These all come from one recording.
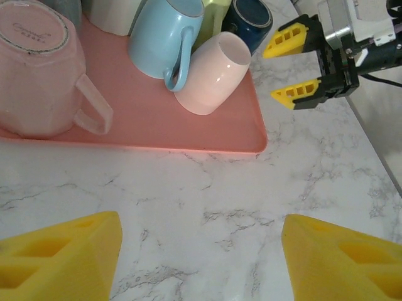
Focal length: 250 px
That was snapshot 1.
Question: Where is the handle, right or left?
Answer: left

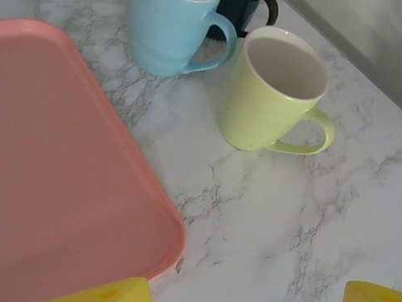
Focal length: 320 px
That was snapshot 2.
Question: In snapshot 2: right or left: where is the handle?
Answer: right

